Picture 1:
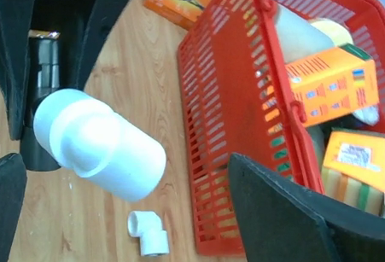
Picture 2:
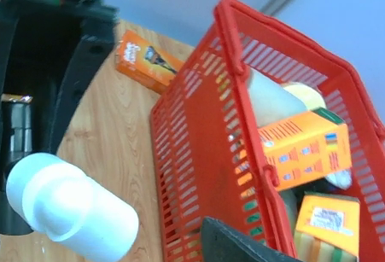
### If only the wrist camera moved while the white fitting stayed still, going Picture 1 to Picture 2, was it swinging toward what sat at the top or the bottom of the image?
the top

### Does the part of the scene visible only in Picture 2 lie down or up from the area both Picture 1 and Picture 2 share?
up

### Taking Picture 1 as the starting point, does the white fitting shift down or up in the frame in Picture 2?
down

